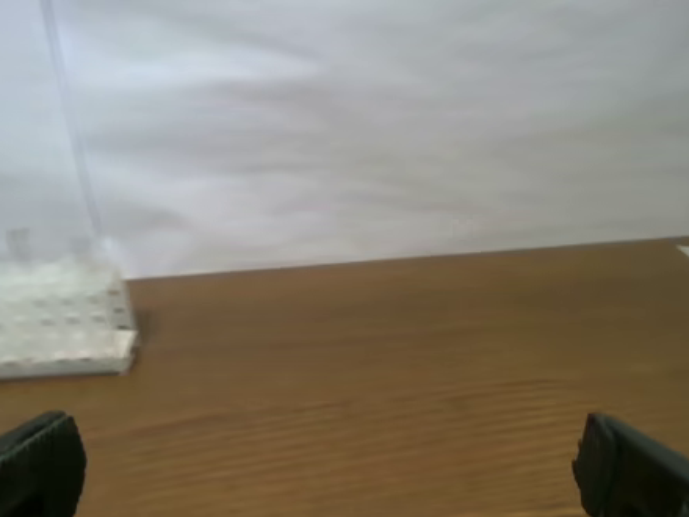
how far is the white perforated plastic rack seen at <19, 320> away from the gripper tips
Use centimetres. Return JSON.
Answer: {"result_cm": 42.6}
